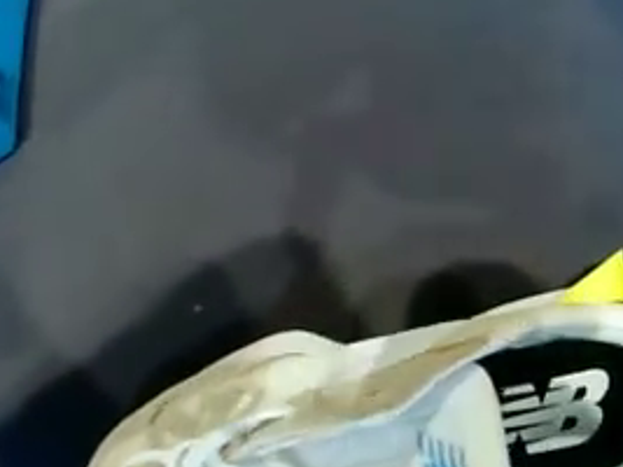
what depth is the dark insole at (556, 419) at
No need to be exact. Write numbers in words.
One hundred sixty-eight millimetres.

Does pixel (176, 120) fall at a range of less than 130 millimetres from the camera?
No.

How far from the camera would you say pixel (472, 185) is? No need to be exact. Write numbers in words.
Two hundred thirty-eight millimetres.

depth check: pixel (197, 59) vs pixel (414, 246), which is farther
Pixel (197, 59).

